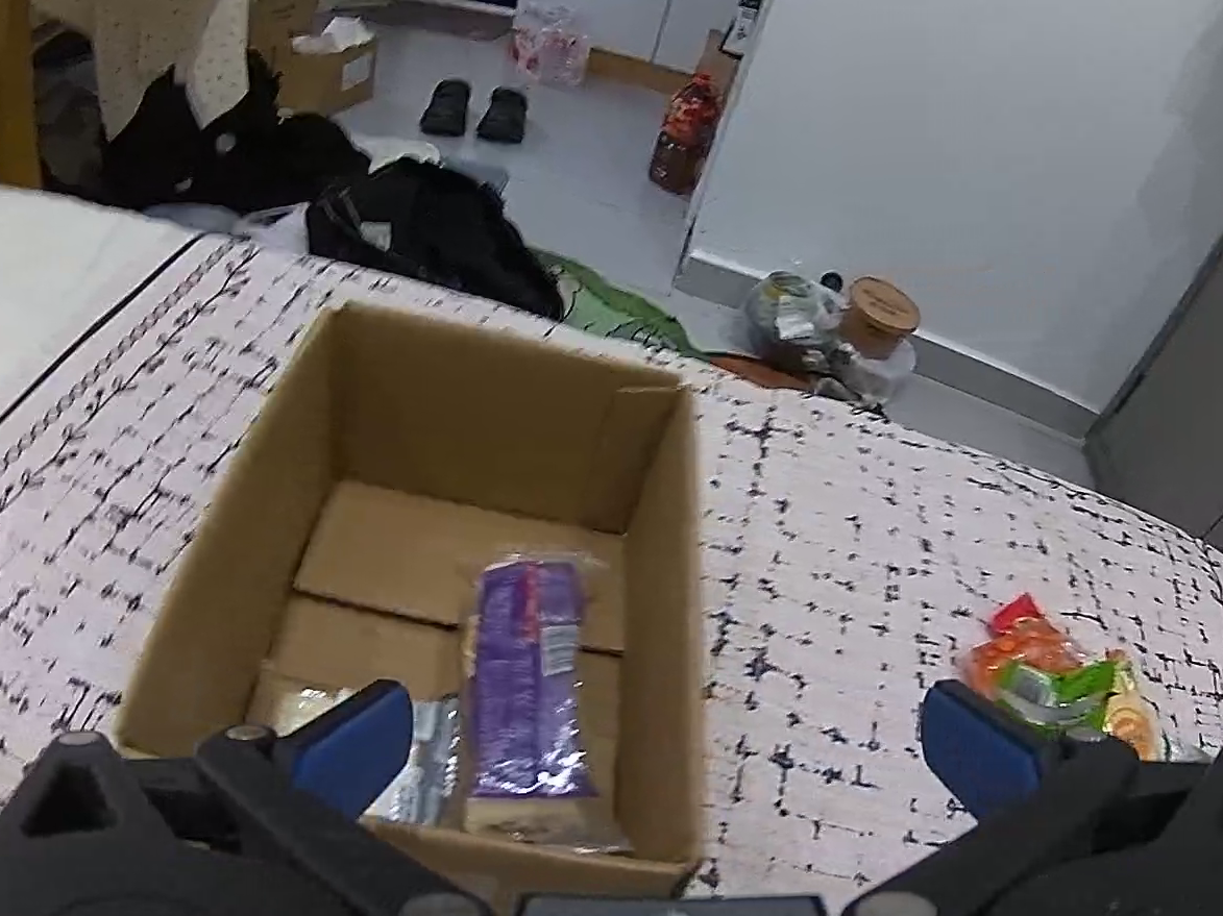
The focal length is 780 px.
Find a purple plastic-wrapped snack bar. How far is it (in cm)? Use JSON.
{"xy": [529, 749], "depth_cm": 24.7}
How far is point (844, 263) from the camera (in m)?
1.390
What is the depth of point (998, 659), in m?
0.343
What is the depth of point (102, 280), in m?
0.401
